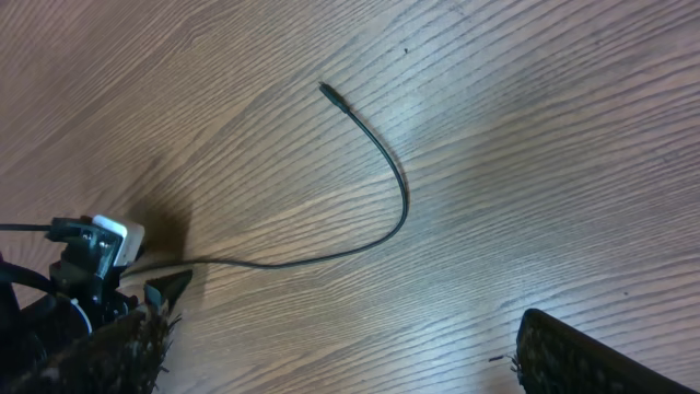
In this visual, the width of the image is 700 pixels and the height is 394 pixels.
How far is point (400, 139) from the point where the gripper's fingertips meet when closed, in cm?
25.6

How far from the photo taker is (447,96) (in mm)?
310

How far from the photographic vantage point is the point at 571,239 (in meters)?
0.31

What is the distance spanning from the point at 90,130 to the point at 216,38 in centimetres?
21.2

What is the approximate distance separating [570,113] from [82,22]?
50.9 centimetres

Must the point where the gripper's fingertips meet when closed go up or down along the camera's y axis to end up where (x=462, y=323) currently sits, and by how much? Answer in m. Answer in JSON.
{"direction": "down", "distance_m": 0.094}

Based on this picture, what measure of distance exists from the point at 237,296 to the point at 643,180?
1.381 ft

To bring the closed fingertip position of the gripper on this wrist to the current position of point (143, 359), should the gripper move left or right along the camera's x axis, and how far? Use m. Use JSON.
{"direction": "left", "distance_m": 0.048}

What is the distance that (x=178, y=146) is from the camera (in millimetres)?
400

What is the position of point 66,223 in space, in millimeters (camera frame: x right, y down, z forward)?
(-266, 27, 333)

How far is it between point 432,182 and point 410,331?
162 millimetres

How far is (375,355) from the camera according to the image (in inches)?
15.53

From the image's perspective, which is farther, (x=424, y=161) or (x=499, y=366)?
(x=499, y=366)

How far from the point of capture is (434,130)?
1.049ft

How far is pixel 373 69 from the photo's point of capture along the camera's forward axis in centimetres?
32.1

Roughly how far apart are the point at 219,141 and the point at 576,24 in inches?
13.53

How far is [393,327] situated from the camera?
0.38 meters

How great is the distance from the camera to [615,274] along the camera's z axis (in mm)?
306

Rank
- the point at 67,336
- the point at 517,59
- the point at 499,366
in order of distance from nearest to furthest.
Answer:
1. the point at 517,59
2. the point at 67,336
3. the point at 499,366

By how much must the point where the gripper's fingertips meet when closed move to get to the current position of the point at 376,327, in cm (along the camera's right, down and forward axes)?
(3.3, 10.9, 29.1)

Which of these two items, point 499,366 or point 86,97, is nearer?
point 499,366

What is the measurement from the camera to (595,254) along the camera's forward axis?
12.08 inches

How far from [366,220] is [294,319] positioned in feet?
0.51

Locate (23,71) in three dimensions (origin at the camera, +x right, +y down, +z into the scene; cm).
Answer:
(-40.2, -15.4, 43.7)

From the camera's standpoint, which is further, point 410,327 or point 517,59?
point 410,327

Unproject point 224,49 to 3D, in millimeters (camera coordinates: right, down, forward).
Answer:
(-123, -147, 357)

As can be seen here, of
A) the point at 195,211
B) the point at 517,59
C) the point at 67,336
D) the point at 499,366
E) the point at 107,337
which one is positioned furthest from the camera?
the point at 195,211
